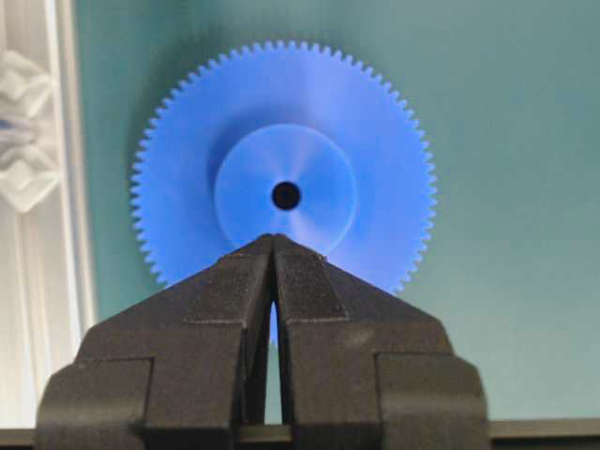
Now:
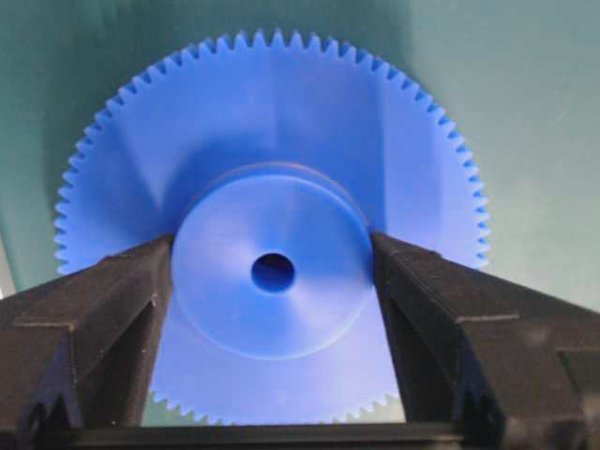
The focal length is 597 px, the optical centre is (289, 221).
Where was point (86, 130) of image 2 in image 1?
[165, 102]
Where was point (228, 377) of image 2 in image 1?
hidden
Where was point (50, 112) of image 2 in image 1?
[136, 101]
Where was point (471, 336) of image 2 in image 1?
on the gripper
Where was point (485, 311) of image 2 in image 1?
on the gripper
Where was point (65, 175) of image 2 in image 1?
[146, 133]
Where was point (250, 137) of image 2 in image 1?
[276, 108]
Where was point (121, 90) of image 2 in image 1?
[190, 74]
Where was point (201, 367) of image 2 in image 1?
hidden
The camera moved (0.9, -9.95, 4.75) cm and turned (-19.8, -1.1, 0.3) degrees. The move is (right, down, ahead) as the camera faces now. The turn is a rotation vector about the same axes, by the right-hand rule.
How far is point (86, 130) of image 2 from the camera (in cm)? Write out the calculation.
Match in image 1: (165, 102)
Lens distortion: small
Corrected for the turn = (165, 102) rotated by (19.8, 1.1, -0.3) degrees = (159, -137)
Parallax in y = -137 - 130 = -267 px
Pixels from centre = -137 - 221 = -358 px
Depth = (focal length * move down - pixels from centre * move ahead) / parallax = (597 * (-9.95) - (-358) * 4.75) / (-267) = (-5940.15 - (-1700.5)) / (-267) = -4239.65 / (-267) = 15.9 cm
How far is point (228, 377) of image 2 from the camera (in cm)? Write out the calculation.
Match in image 1: hidden, so can't triangulate
Depth by eye ~ 18.3 cm
